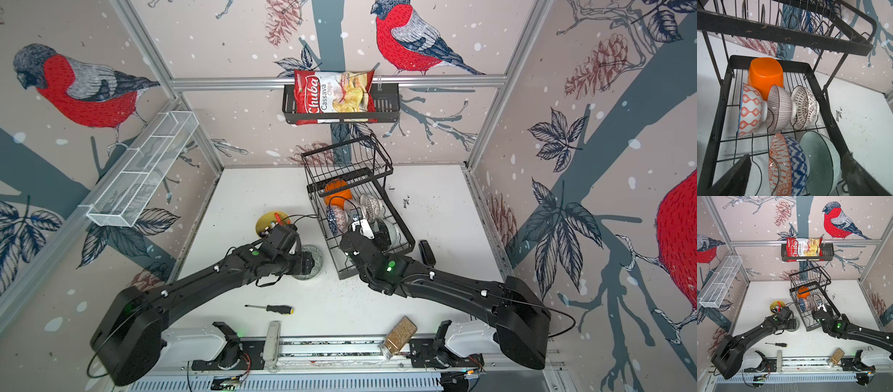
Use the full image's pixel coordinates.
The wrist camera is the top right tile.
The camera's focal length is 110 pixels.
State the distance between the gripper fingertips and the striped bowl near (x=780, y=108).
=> 0.140 m
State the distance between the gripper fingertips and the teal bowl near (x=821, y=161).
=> 0.159 m
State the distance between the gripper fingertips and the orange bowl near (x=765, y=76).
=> 0.233 m
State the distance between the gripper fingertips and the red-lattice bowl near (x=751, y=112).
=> 0.150 m
